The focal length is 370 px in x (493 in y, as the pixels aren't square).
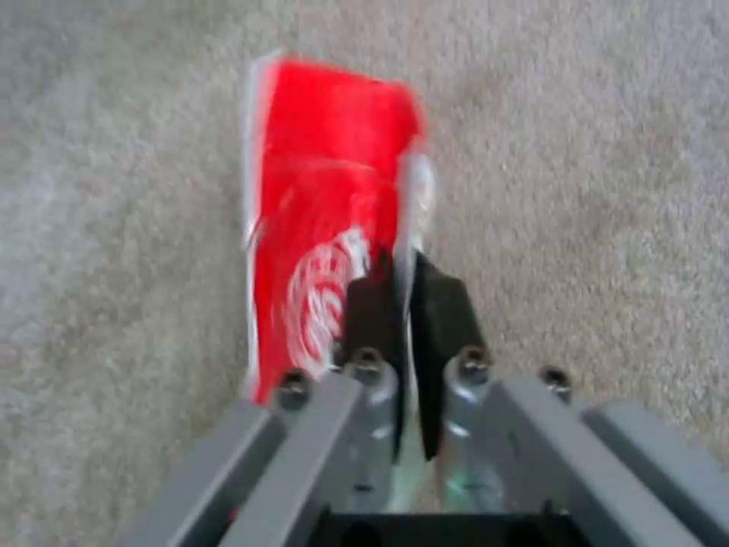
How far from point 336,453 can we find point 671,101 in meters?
0.270

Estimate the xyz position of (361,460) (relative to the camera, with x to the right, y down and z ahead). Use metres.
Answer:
(-0.001, 0.032, 0.084)

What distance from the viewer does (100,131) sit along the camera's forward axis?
0.646 feet

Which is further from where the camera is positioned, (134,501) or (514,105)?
(514,105)

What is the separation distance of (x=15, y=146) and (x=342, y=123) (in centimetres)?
17.9

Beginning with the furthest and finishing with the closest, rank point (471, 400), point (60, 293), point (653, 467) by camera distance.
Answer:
1. point (60, 293)
2. point (471, 400)
3. point (653, 467)

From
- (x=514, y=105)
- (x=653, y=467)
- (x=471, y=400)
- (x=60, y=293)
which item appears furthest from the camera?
(x=514, y=105)

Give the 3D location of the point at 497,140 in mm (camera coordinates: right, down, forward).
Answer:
(76, -58, 212)

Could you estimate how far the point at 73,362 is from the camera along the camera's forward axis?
0.174 m

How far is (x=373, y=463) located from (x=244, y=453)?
0.108 feet

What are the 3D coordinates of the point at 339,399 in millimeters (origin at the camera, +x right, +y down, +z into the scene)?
(-5, 20, 78)

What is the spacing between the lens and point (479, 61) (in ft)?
0.727

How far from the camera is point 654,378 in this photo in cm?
19.1

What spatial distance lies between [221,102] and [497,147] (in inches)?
6.20

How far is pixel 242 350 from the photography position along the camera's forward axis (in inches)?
7.10

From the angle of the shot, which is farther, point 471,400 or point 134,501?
point 134,501

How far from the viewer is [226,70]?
20.9 centimetres

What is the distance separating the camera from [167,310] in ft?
0.596

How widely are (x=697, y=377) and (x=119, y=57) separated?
340mm

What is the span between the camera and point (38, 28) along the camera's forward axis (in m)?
0.206

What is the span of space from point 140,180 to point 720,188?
1.074 ft

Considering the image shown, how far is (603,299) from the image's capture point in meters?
0.198

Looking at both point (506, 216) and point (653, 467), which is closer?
point (653, 467)
